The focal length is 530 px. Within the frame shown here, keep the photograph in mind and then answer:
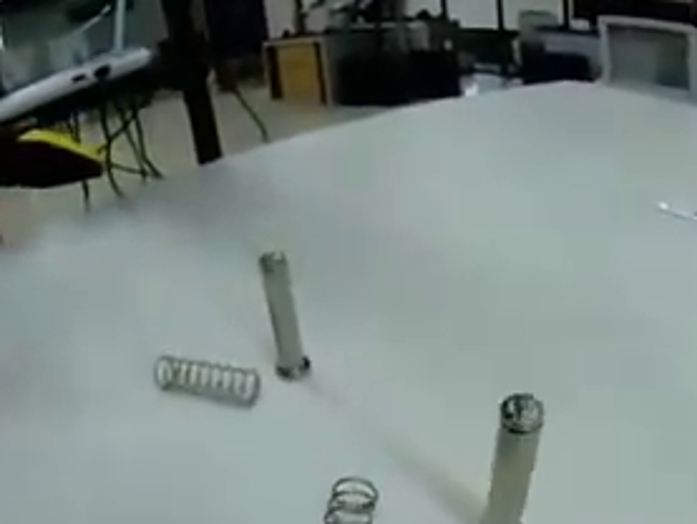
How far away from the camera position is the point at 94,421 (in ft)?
0.723

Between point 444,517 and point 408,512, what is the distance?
1.2cm

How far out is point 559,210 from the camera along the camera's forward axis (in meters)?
0.385

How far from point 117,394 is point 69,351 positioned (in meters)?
0.065

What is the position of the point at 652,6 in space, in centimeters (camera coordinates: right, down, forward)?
(302.6, -264.6, 426.3)

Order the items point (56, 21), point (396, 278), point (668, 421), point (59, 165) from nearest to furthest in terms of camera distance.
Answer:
1. point (668, 421)
2. point (59, 165)
3. point (396, 278)
4. point (56, 21)

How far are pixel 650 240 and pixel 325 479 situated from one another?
0.281 meters

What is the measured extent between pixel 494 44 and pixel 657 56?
3.894 metres

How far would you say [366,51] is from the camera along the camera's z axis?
501.9 cm

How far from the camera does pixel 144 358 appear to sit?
264 millimetres

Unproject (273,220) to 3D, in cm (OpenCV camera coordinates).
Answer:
(-5.9, -3.4, 42.2)

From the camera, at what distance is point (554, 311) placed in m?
0.264

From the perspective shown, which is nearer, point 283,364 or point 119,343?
point 283,364

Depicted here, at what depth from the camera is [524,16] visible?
16.369 ft

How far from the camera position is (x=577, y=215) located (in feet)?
1.237

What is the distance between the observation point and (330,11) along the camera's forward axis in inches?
211.14

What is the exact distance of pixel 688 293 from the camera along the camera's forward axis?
0.265m

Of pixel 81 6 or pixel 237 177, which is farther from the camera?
pixel 81 6

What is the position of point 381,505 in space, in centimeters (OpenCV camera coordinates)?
(1.2, 8.2, 16.8)

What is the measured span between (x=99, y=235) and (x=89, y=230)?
0.103 ft

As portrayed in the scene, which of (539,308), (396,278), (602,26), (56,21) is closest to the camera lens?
(539,308)

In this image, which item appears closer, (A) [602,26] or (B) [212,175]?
(B) [212,175]

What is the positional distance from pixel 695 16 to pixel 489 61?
2.376 meters
